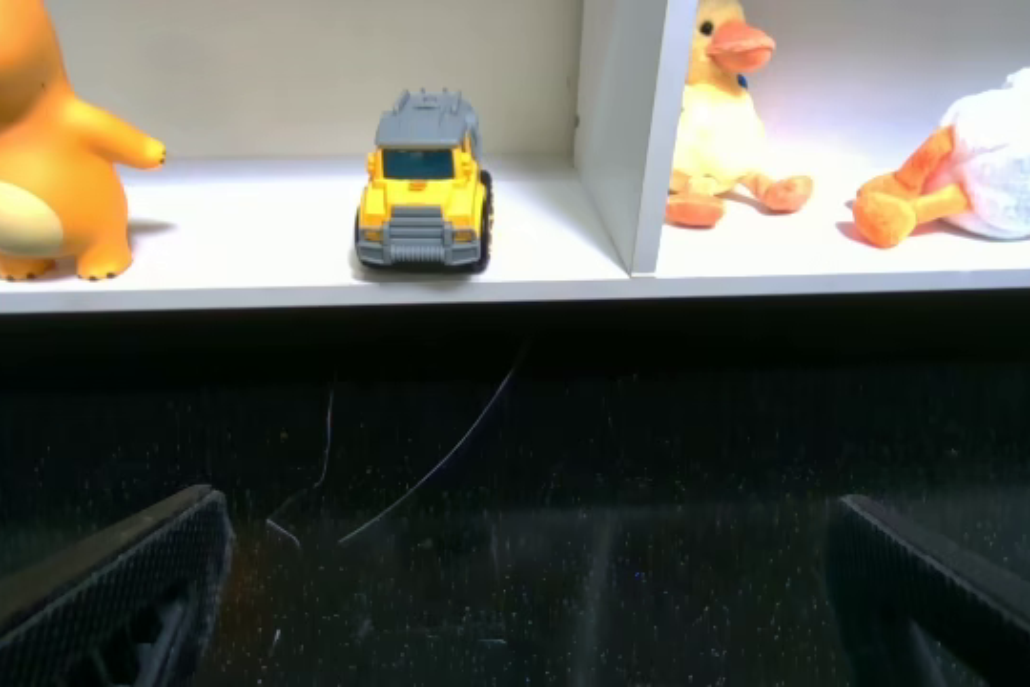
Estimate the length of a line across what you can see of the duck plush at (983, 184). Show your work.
True span ~ 7.6 cm
Edges: (980, 94), (986, 237)
Span in the image = sqrt((986 - 980)**2 + (237 - 94)**2) = 143 px
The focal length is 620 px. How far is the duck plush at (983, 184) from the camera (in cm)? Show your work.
Depth = focal length * true span / span in the image = 620 * 7.6 / 143 = 33.0 cm
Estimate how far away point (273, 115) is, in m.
0.44
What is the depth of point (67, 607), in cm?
6.7
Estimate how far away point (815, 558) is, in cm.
28.0
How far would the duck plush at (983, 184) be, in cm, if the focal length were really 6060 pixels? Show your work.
Depth = focal length * true span / span in the image = 6060 * 7.6 / 143 = 322.1 cm
